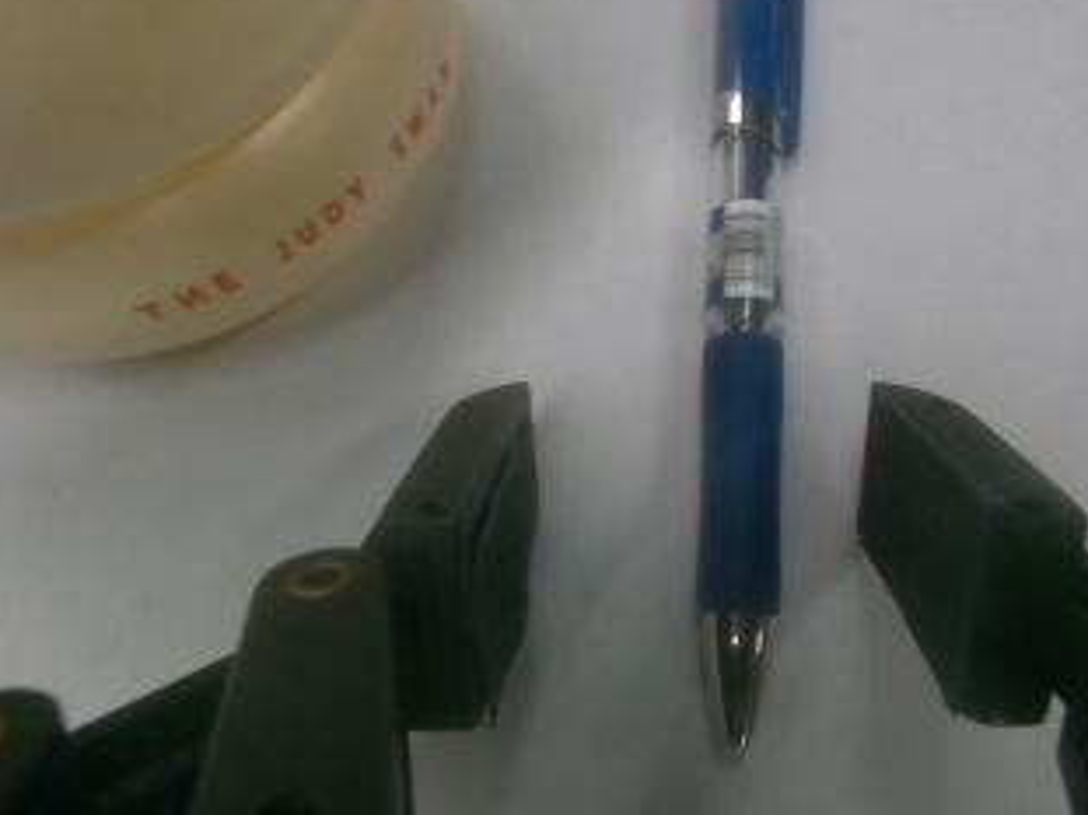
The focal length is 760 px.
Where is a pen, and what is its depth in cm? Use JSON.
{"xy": [757, 64], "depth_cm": 12.5}
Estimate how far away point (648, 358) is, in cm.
11.7
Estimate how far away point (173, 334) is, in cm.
9.8
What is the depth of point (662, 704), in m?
0.102
